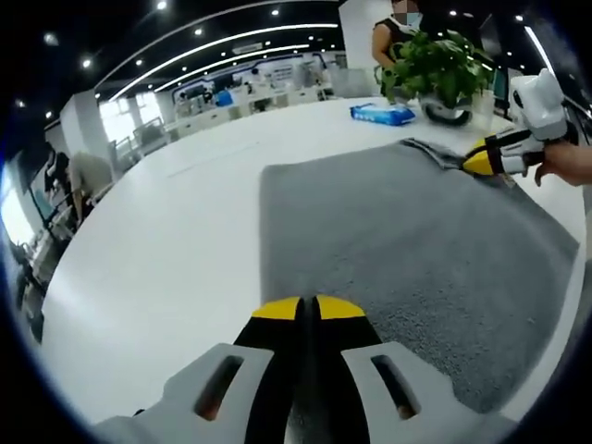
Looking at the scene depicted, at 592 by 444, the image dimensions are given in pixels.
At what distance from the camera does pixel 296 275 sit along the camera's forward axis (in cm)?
13.8

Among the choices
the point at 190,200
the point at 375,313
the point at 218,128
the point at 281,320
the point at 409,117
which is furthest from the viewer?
the point at 218,128

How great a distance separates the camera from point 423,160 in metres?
0.23

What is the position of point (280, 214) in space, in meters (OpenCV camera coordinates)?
(-0.023, -0.002, 0.195)

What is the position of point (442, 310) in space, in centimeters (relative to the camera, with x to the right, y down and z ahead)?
(9.1, 6.2, 9.4)

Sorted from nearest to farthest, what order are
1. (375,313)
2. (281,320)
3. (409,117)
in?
(281,320) → (375,313) → (409,117)

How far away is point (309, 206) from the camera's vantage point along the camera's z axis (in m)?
0.20

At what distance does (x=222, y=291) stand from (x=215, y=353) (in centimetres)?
9.1

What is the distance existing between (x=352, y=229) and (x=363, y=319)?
9.2 centimetres

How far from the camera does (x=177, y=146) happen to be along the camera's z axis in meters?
0.71

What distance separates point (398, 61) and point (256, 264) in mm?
625

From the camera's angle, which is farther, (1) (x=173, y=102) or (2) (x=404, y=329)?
(1) (x=173, y=102)

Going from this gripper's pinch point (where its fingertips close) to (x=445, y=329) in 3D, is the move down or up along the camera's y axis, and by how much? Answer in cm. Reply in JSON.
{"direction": "down", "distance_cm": 2.1}

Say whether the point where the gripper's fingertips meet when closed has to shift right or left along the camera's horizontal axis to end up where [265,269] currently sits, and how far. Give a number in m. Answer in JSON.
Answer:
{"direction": "left", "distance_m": 0.027}

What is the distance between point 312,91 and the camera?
2.31 meters

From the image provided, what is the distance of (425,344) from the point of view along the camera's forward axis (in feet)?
0.27

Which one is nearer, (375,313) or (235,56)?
(375,313)

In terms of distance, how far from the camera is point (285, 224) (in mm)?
183

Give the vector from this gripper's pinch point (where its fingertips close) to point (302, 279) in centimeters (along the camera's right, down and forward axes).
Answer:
(0.2, -0.5, 1.0)

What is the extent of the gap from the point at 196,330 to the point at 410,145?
35.5 centimetres

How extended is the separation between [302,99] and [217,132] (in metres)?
2.07

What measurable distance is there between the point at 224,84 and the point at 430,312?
229.98 inches

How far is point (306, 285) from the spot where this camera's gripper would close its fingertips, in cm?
0.8

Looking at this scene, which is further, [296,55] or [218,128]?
[296,55]

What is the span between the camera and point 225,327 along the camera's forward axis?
115 mm

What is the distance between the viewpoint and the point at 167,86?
3909 millimetres

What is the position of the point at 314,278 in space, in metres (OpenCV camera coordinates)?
(0.007, 0.044, 0.133)
